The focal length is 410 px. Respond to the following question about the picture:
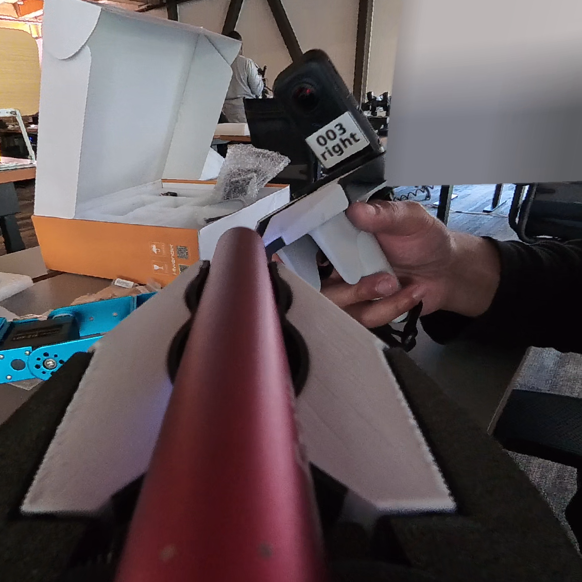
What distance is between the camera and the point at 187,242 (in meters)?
0.506

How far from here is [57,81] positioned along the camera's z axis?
47.5 centimetres

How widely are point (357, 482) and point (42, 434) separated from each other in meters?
0.055

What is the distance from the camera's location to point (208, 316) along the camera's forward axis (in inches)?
3.58

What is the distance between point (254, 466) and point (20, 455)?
42 millimetres

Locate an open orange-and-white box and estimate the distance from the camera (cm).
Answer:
[121,196], 74.2 cm

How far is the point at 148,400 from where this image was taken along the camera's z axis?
0.253ft

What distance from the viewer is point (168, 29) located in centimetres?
64.8

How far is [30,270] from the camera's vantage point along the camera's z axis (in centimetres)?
60.5

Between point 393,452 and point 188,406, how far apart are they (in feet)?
0.118

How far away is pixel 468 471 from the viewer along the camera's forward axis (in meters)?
0.071

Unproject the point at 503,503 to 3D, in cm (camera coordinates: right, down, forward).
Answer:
(3.2, 3.3, 6.6)

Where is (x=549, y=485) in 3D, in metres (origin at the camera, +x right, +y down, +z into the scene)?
(0.701, 0.546, 1.216)

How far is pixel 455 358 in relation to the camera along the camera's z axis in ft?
1.352

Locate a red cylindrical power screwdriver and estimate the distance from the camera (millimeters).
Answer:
(222, 480), 51 millimeters
